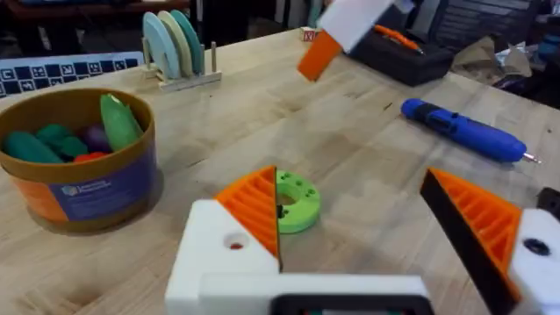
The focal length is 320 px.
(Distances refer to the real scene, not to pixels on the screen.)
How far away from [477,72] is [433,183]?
145.5cm

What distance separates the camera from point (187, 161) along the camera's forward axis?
0.434 m

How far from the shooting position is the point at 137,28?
1.460 metres

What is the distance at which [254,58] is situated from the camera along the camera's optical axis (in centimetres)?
76.0

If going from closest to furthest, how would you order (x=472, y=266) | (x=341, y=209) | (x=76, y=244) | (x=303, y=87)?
(x=472, y=266)
(x=76, y=244)
(x=341, y=209)
(x=303, y=87)

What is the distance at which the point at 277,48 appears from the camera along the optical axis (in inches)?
32.91

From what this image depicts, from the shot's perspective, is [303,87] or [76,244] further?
[303,87]

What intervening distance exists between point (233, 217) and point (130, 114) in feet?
0.939

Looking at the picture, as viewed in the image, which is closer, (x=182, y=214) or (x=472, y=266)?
(x=472, y=266)

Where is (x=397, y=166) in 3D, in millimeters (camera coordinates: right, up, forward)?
(179, -13, 489)

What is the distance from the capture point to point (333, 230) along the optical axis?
369mm

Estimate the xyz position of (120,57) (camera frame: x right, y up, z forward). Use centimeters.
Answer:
(-72.4, 45.5, 145.2)

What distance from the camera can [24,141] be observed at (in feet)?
0.976

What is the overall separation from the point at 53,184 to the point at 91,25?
1.310 m

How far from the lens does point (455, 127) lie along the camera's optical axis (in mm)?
546

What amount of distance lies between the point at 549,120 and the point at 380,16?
678 millimetres

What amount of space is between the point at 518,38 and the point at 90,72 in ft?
6.596

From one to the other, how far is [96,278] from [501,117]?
777 mm

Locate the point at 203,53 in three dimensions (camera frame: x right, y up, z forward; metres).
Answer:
(-0.141, 0.192, 0.589)

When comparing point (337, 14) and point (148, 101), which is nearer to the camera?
point (337, 14)

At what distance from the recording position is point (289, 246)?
0.343 metres

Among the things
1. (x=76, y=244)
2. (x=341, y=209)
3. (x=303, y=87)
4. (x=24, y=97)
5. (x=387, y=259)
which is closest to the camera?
(x=76, y=244)

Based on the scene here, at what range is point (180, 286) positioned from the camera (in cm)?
9.0
